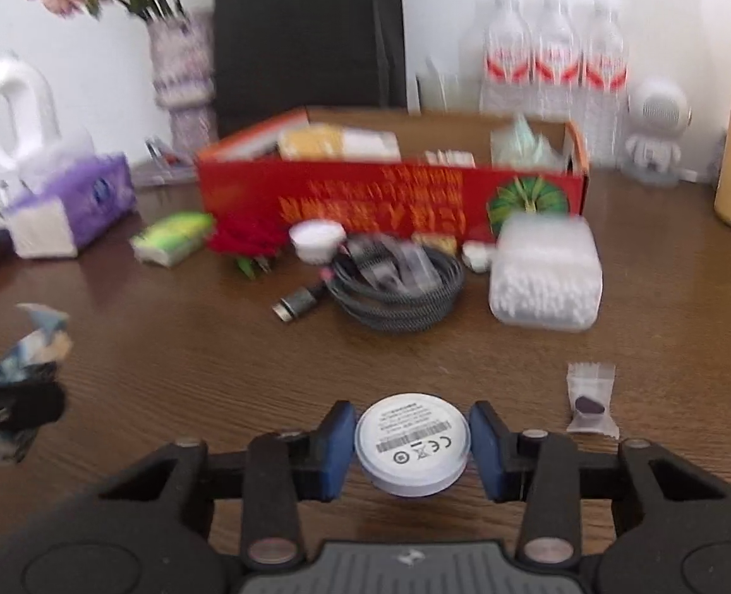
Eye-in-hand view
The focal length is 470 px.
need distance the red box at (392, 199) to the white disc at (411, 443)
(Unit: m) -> 0.249 metres
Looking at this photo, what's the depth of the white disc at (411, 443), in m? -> 0.123 metres
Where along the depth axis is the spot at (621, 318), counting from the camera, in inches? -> 10.3 inches
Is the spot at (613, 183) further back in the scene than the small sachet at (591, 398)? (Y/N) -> Y
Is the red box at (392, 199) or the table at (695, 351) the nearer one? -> the table
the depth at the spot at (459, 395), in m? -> 0.222 metres
